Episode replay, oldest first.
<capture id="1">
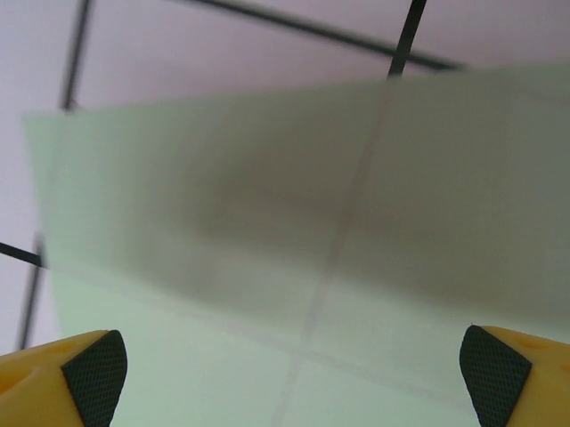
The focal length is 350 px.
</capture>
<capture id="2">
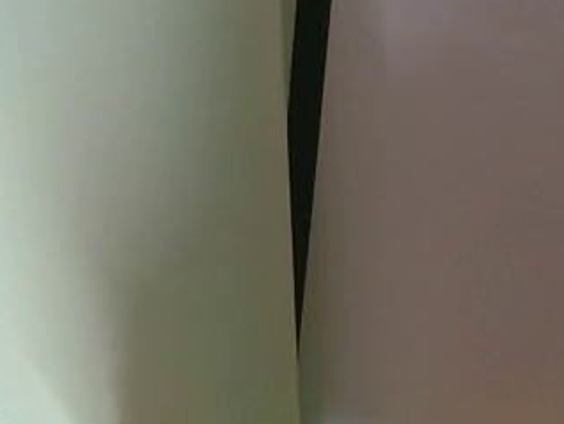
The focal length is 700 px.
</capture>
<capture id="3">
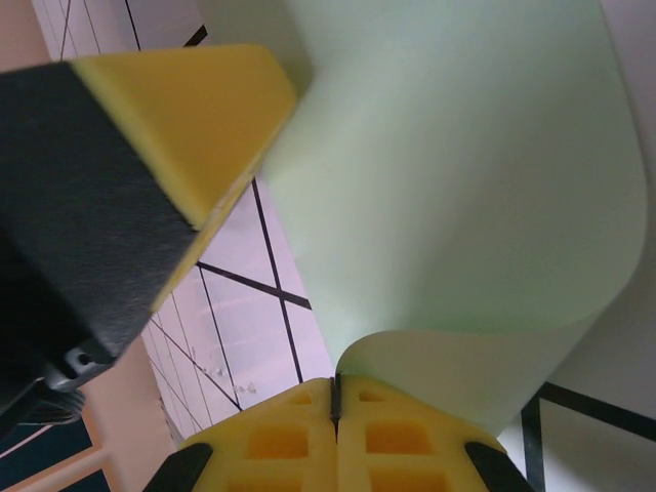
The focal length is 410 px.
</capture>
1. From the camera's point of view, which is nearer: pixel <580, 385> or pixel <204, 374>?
Pixel <580, 385>
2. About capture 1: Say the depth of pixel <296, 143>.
110 mm
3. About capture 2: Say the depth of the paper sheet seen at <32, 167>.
87 mm
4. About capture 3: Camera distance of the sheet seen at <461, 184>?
78 mm
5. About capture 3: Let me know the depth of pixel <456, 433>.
65 mm
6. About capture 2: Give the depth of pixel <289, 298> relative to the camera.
76 mm
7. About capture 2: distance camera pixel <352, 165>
68 mm
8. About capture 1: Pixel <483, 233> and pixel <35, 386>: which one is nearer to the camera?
Pixel <35, 386>
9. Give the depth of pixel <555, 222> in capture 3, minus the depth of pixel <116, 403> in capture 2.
-27 mm
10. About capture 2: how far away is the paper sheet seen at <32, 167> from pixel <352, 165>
43 mm
